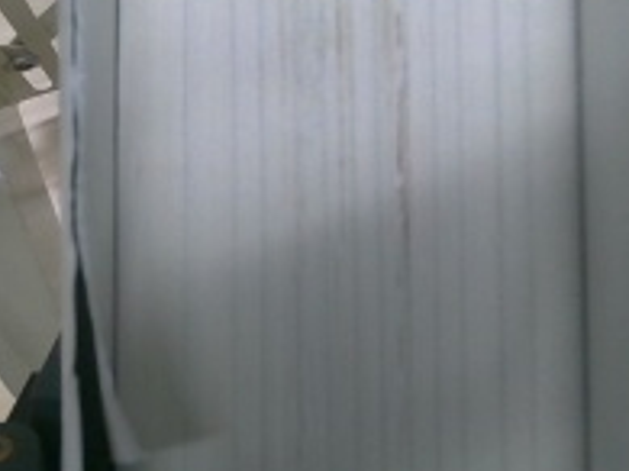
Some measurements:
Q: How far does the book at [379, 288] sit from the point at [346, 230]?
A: 0.6 centimeters
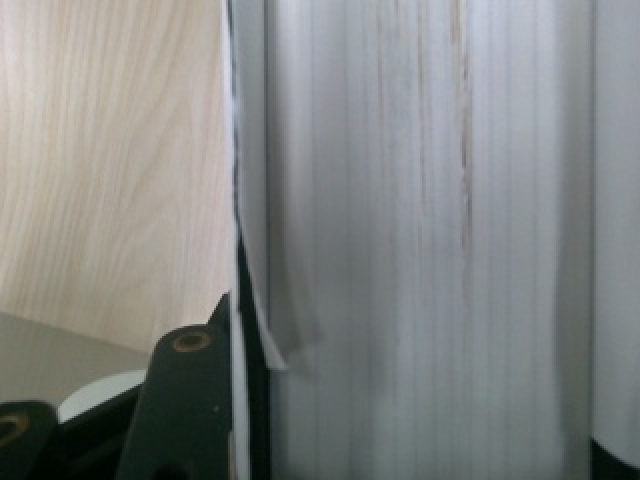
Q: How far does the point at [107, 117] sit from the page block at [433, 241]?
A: 26.1 centimeters
